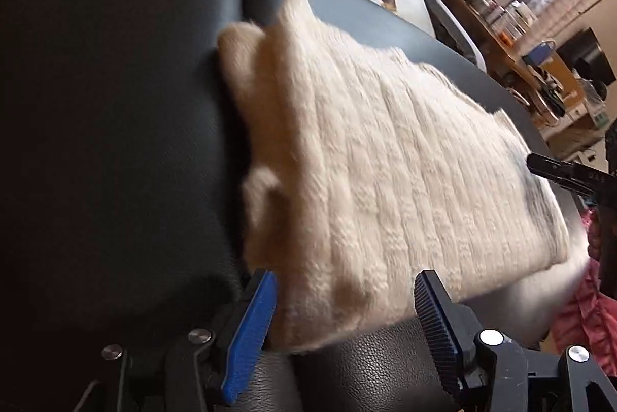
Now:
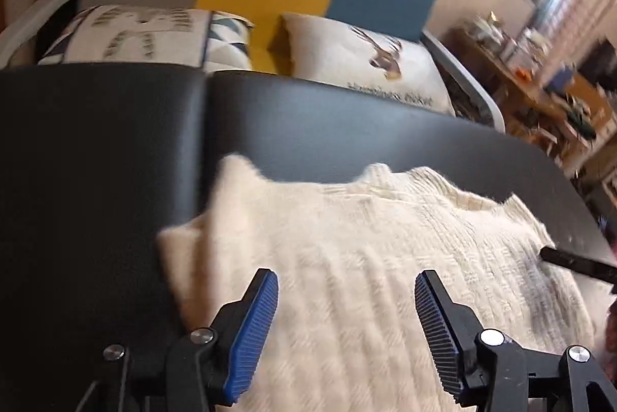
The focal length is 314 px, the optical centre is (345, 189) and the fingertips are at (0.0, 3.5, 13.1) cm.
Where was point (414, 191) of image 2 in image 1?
[425, 74]
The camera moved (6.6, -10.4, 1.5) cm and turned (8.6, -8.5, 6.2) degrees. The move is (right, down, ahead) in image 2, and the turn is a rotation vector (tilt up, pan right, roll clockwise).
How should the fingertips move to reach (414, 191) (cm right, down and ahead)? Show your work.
Match in image 1: (425, 74)
Lens distortion: too large to triangulate
Depth by eye ≈ 35.0 cm
Right of the camera ≈ 7.9 cm
Down from the camera ≈ 0.1 cm
Offset = (right, down, depth) - fingertips = (7.9, 0.1, 35.0) - (0.0, 3.5, 13.1) = (7.9, -3.4, 21.9) cm
Between the fingers? no
